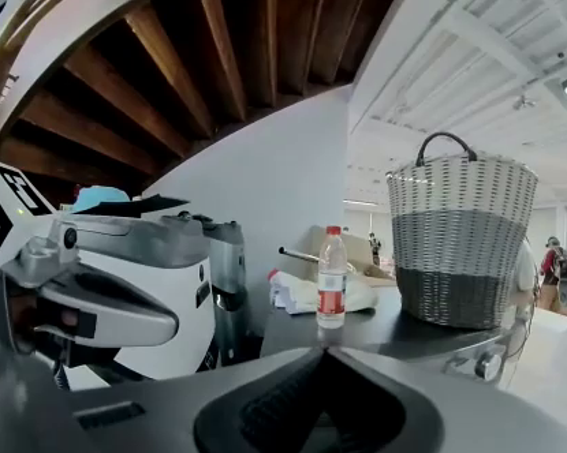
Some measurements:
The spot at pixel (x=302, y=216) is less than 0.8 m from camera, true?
No
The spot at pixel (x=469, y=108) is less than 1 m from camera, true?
No
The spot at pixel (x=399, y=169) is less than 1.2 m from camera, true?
Yes
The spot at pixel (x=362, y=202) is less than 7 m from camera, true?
Yes
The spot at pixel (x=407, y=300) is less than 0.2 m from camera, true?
No
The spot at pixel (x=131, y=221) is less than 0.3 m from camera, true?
No
